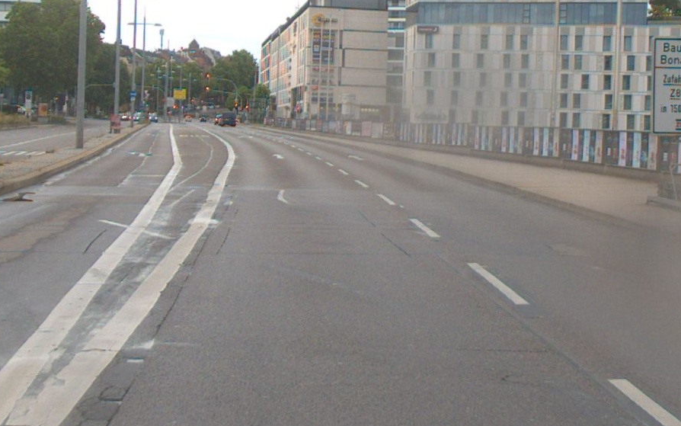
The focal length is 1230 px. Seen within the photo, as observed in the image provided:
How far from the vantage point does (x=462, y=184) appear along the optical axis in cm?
2876

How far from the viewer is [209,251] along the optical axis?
13998mm

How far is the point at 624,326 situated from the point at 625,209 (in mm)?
11082

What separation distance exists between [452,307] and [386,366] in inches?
99.0

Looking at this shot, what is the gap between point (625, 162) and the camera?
32.0 meters

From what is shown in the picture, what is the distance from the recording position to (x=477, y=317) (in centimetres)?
975

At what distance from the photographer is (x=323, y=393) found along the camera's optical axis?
6.98 metres

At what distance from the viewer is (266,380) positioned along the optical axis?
728 cm

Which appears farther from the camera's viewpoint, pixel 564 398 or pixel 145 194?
pixel 145 194

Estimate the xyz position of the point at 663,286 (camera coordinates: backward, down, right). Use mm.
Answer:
(-11534, 656, 3019)

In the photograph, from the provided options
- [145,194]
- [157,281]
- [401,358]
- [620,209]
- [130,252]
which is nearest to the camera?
[401,358]

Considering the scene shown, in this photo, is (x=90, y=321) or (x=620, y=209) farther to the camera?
(x=620, y=209)

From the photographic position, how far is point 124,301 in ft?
33.5

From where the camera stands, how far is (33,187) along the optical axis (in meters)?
25.3

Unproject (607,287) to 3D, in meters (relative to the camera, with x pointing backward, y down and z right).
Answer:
(-11.39, 0.65, 2.46)

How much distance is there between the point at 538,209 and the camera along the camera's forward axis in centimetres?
2173

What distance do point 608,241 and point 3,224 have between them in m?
8.17

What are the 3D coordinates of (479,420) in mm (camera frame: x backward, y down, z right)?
(-6374, 1009, 714)

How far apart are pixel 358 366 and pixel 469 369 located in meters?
0.69

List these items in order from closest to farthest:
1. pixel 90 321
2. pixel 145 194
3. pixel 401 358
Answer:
1. pixel 401 358
2. pixel 90 321
3. pixel 145 194

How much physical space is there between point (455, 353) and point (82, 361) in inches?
94.2

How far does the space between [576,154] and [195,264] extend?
2473 centimetres
